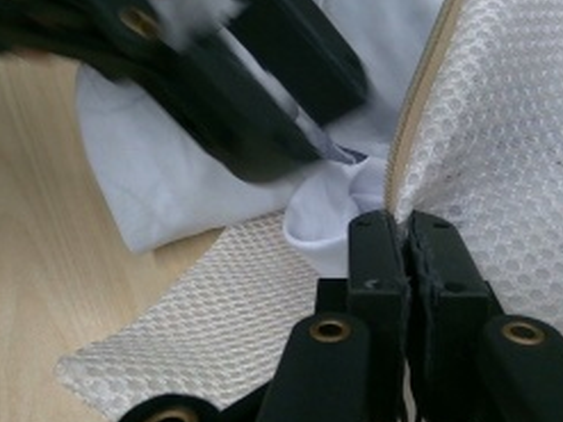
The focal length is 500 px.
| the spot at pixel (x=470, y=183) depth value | 10 cm |
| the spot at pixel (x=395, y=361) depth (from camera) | 7 cm |
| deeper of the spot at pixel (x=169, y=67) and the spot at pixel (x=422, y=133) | the spot at pixel (x=169, y=67) |
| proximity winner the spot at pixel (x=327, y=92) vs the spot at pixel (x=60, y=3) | the spot at pixel (x=60, y=3) |
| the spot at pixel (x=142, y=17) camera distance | 11 cm |
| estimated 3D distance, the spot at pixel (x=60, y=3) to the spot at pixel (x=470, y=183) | 9 cm |
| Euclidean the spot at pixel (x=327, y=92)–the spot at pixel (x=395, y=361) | 8 cm |
